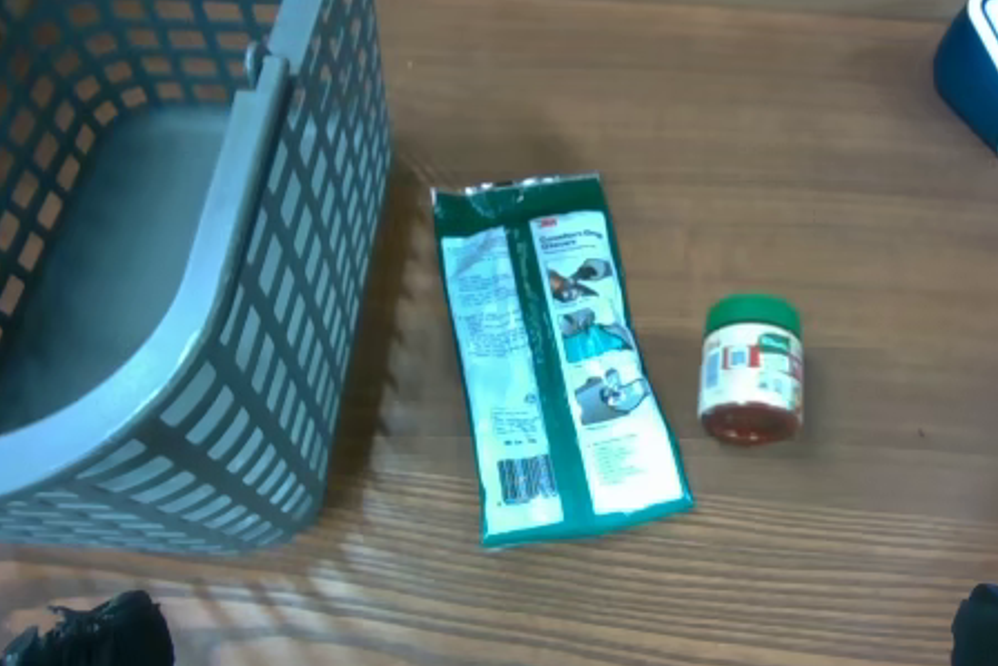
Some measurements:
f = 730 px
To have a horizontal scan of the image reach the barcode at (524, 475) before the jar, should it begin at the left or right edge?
left
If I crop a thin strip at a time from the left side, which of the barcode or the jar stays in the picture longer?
the jar
